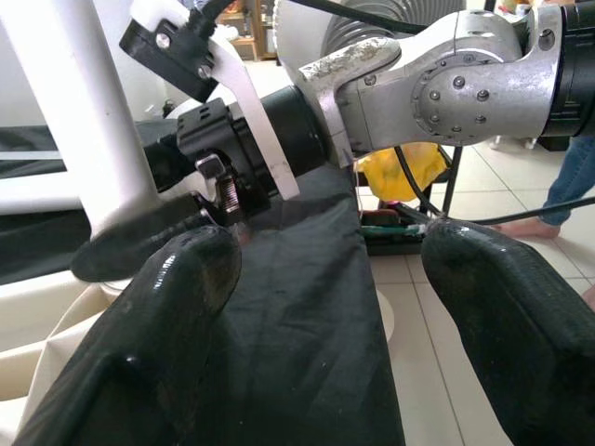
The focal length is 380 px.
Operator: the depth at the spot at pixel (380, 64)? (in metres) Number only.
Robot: 0.172
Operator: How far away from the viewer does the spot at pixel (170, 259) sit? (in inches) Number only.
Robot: 3.0
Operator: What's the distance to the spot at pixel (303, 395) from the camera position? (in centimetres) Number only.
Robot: 19.5
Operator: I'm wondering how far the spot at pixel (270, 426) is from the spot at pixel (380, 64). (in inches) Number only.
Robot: 7.0
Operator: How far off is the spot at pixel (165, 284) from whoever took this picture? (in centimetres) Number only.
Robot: 6.9
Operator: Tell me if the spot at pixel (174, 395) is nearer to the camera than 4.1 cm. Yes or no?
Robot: No.
